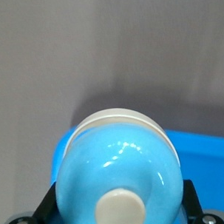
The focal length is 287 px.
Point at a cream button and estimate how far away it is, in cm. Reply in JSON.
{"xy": [118, 191], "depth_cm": 11.4}
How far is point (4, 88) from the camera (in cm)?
23.6
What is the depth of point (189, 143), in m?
0.210
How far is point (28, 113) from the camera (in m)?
0.240
